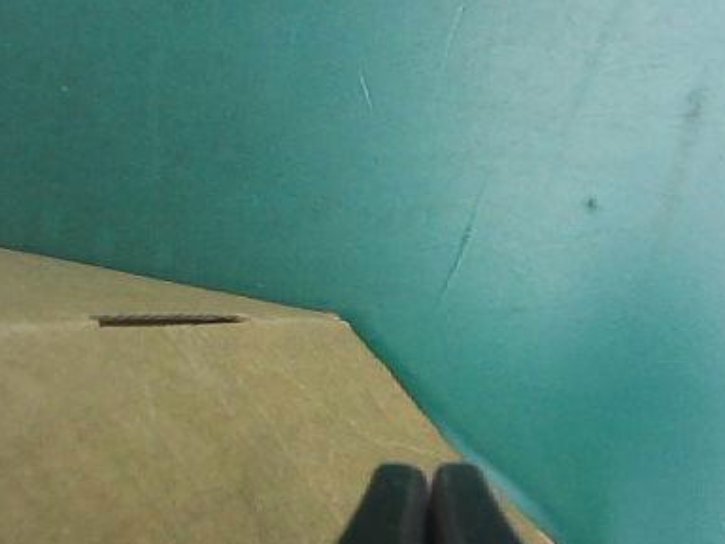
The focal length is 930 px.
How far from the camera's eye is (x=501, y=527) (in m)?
0.100

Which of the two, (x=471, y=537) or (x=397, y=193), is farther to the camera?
(x=397, y=193)

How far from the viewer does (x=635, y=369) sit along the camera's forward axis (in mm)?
257

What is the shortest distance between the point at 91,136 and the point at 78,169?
0.037 feet

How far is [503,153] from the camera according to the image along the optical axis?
0.267 m

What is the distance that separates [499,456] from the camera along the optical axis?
10.60 inches

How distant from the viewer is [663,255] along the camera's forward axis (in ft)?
0.834

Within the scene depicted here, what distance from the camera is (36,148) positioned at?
12.26 inches

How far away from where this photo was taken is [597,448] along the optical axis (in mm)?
261

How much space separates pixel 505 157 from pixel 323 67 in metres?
0.062

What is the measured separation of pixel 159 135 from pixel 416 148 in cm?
8.3

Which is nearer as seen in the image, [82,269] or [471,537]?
[471,537]

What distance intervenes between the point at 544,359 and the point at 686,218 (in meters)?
0.056

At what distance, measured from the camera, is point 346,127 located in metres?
0.281

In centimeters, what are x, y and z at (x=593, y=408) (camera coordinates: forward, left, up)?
(26.1, -6.6, -3.9)

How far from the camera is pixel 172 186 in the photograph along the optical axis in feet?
0.978

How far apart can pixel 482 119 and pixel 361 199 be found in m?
0.043

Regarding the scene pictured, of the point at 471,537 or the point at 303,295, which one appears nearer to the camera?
the point at 471,537

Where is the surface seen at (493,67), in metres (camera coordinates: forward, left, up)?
(0.267, -0.038, 0.059)

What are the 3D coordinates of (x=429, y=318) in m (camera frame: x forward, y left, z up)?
(0.275, -0.020, -0.014)

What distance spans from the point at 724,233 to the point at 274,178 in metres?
0.132
